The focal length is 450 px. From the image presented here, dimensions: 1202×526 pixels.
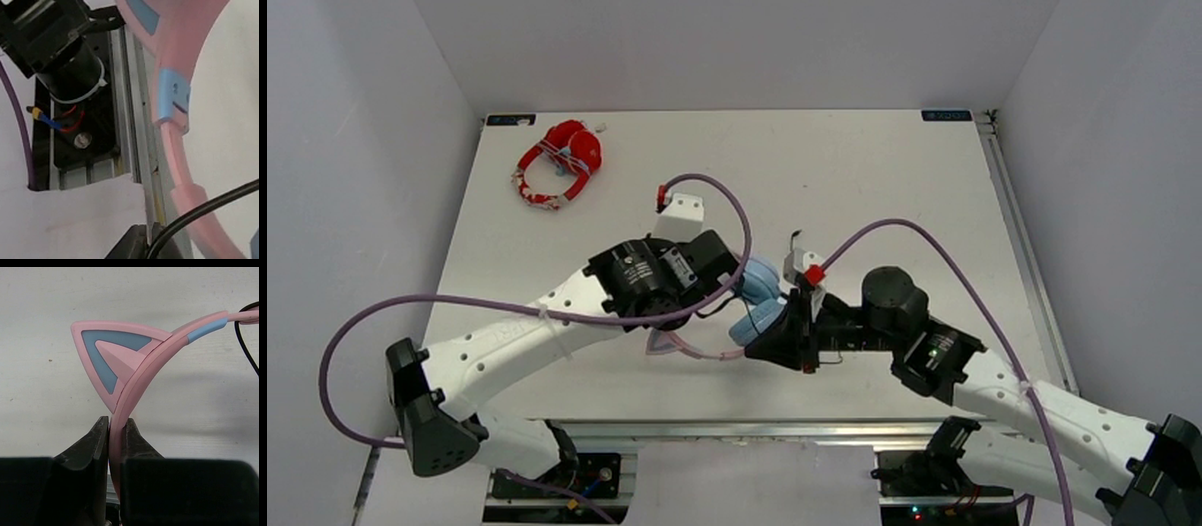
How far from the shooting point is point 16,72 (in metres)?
0.589

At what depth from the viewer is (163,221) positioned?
391 millimetres

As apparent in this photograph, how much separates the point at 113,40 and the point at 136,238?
44.0 centimetres

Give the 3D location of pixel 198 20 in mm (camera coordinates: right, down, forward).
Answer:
(30, -47, 201)

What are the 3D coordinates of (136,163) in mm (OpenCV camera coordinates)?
(7, 34, 435)

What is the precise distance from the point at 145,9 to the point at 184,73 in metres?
0.034

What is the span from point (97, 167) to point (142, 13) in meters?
0.261

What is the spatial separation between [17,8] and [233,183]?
22.8 cm

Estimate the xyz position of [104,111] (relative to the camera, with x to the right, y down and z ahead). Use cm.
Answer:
(-2.5, -1.8, 47.6)

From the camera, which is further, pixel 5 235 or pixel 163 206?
pixel 5 235

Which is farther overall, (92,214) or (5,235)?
(5,235)

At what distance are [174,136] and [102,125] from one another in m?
0.282

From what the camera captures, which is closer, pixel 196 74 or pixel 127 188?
pixel 127 188

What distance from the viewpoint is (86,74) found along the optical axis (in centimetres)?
46.9

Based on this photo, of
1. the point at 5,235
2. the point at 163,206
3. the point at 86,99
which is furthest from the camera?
the point at 86,99

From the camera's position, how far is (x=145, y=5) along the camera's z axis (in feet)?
0.682

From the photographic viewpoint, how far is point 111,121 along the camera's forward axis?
1.528 feet

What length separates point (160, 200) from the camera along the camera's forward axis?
404 millimetres

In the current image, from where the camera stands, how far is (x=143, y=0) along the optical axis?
20.9 cm

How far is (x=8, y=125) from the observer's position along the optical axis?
0.537 meters

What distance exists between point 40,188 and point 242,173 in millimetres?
205

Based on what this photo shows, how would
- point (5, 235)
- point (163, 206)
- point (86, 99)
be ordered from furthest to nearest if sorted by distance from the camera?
point (86, 99)
point (5, 235)
point (163, 206)

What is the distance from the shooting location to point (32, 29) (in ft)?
1.296
